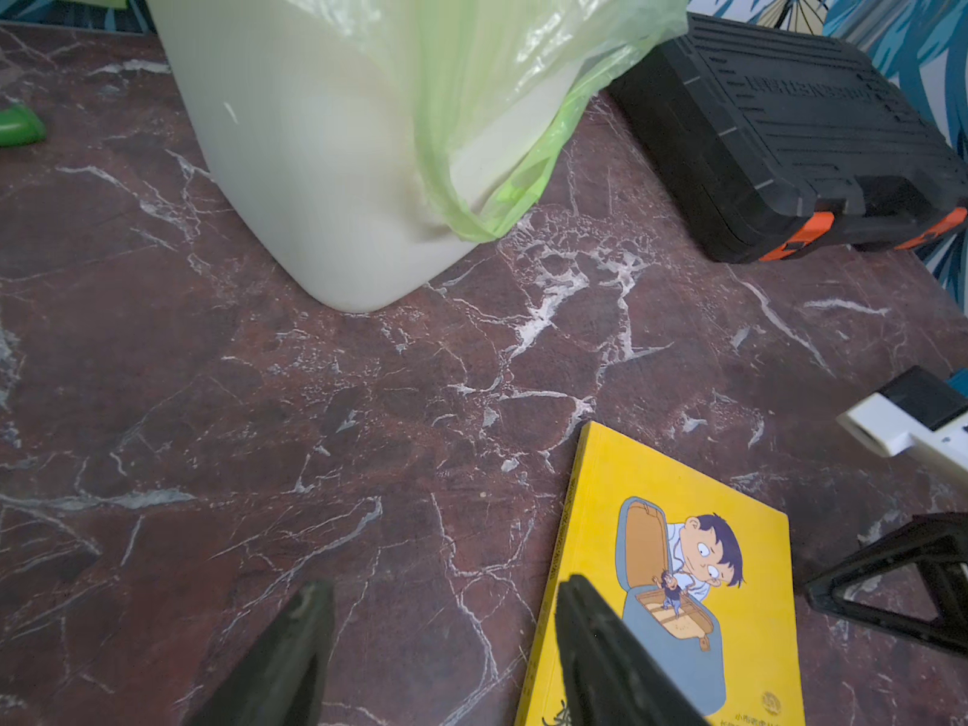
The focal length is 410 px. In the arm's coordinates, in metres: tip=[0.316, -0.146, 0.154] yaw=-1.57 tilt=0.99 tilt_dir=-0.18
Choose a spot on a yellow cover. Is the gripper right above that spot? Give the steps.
Yellow cover: pixel (656, 525)
Going straight down, the gripper lands at: (370, 594)
Error right in the image ≈ 0.174 m
Error up in the image ≈ 0.036 m
Image right, in the arm's axes = (cos(yaw), sin(yaw)) = (cos(-1.57), sin(-1.57)) = (0.001, -1.000)
Image up, in the arm's axes = (-sin(yaw), cos(yaw)) = (1.000, 0.001)
Move = error right × image right + error up × image up = 0.174 × (0.001, -1.000) + 0.036 × (1.000, 0.001) = (0.036, -0.174) m
Target = tip + move = (0.316, -0.146) + (0.036, -0.174) = (0.352, -0.320) m
Distance to move = √(0.036² + (-0.174)²) = 0.178 m
Lined up (within 0.02 m)? 0.178 ≥ 0.02, so no
